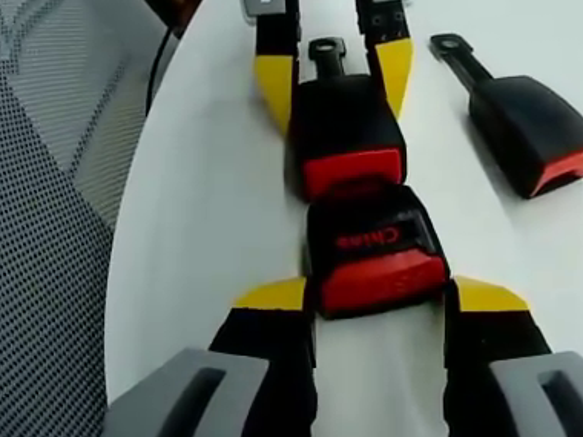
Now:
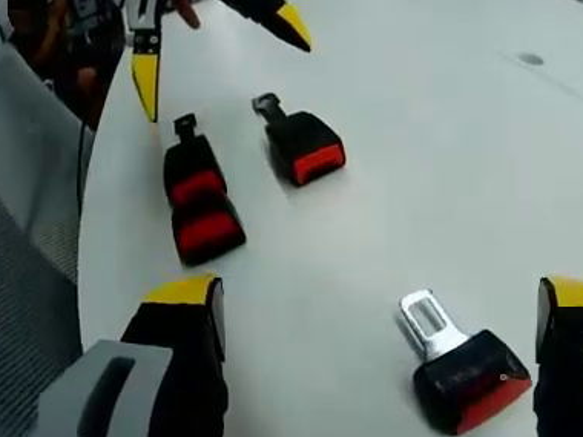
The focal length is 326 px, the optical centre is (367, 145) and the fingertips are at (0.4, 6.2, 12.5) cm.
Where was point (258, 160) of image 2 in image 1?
[453, 134]
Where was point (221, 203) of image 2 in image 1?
[407, 205]
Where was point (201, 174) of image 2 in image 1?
[376, 150]
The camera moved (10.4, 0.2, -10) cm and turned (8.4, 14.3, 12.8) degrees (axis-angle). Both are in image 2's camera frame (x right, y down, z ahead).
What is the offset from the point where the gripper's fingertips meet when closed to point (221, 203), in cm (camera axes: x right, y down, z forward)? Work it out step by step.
Same point in image 1: (407, 205)
Lens distortion: too large to triangulate
Depth by eye ≈ 21.5 cm
Right of the camera ≈ -10.5 cm
Down from the camera ≈ 4.2 cm
Offset = (right, down, depth) − fingertips = (-10.5, 4.2, 21.5) − (0.4, 6.2, 12.5) = (-10.9, -2.0, 9.0) cm
Between the fingers? no
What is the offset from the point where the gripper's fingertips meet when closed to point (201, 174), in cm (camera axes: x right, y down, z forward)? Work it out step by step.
Same point in image 1: (376, 150)
Lens distortion: too large to triangulate
Depth by eye ≈ 23.4 cm
Right of the camera ≈ -13.1 cm
Down from the camera ≈ 2.3 cm
Offset = (right, down, depth) − fingertips = (-13.1, 2.3, 23.4) − (0.4, 6.2, 12.5) = (-13.5, -3.9, 10.9) cm
Between the fingers? no
